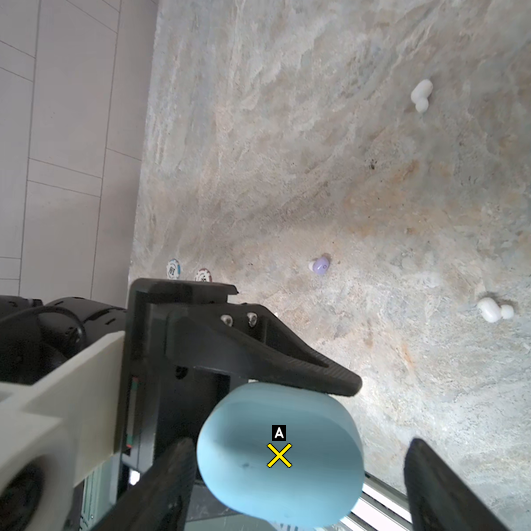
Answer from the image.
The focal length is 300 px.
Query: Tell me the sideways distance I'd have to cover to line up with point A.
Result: left by 0.4 cm
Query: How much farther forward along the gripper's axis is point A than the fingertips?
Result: 0.7 cm
